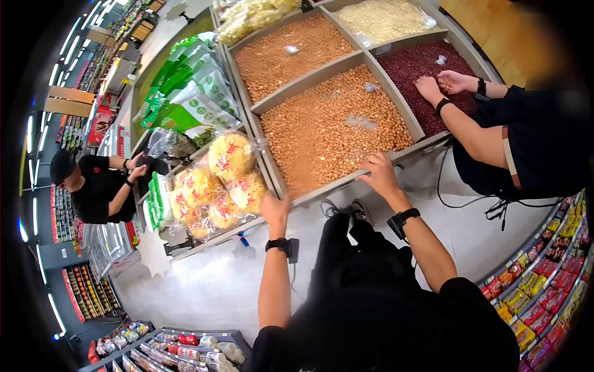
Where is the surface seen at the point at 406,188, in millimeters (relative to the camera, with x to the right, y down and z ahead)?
(727, -49, 1327)

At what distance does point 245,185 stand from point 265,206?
12.1cm

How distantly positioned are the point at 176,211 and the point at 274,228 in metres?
0.429

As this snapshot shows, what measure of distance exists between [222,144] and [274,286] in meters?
0.432

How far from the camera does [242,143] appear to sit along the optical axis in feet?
1.785

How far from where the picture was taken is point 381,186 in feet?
1.584

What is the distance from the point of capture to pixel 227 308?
6.116ft

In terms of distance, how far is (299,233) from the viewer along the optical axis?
149.8 cm

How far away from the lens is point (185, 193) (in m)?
0.600

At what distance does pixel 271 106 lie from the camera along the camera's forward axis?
2.208ft

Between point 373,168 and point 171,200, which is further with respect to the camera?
point 171,200

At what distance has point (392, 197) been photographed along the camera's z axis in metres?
0.472

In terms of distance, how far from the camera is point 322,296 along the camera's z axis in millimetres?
384

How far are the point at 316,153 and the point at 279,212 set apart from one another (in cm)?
25.3

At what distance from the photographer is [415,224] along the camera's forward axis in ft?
1.325

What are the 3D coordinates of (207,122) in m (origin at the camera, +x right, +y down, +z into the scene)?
(-0.355, -0.249, 0.551)

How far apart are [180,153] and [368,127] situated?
2.542 feet

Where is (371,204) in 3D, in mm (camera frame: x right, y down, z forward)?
(493, 77, 1516)

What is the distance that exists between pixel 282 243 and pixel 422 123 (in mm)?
617
